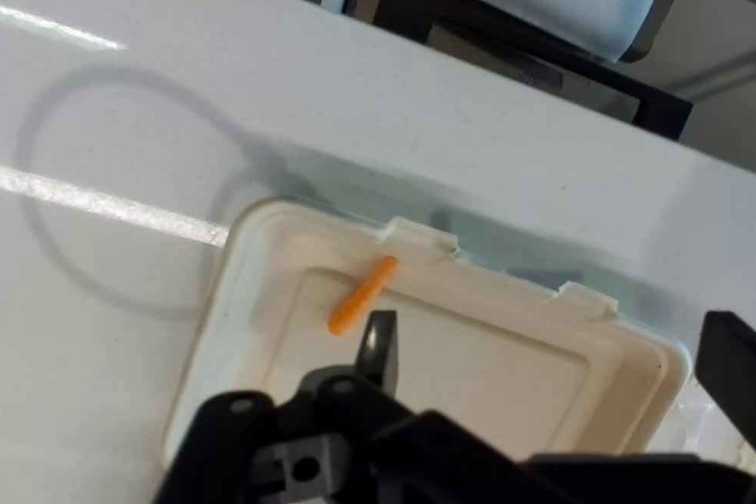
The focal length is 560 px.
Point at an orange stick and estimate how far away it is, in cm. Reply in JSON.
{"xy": [353, 308], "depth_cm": 26.4}
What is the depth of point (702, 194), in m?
0.277
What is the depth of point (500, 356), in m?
0.293
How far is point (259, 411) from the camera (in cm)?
10.6
